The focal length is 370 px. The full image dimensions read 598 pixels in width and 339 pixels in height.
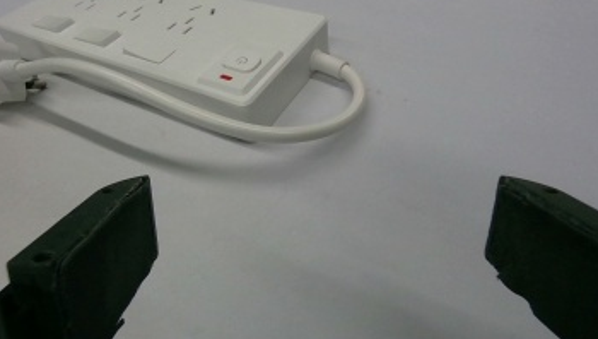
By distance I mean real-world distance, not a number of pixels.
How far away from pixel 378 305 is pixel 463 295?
0.030 meters

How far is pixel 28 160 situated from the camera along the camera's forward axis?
0.189 m

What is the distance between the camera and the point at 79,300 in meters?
0.063

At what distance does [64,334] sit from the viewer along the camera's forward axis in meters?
0.059

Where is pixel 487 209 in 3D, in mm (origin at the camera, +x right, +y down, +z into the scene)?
(76, 16, 153)

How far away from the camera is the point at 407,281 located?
0.135m

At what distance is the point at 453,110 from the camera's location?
191mm

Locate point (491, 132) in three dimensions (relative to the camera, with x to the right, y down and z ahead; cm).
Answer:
(9.1, -1.8, 17.9)

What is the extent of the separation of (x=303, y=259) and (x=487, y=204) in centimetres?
7.9

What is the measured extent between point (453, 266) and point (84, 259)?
4.78 inches

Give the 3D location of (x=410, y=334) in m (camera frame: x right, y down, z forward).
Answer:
(0.037, 0.054, 0.124)

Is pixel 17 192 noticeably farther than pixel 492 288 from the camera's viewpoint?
Yes

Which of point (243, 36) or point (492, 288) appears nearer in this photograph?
point (492, 288)

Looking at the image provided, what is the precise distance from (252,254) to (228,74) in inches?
3.47

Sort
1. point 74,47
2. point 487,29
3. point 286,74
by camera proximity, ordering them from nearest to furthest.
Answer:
point 286,74, point 74,47, point 487,29

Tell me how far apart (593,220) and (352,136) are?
0.119m

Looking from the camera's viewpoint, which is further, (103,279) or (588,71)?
(588,71)

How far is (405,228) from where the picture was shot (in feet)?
0.490

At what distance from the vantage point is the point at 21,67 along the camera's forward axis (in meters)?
0.187

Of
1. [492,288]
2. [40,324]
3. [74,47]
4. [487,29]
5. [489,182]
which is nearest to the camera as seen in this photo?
[40,324]

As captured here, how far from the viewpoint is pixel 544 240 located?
3.05 inches

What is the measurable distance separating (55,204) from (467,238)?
0.590ft

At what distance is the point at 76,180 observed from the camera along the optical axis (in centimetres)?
17.7
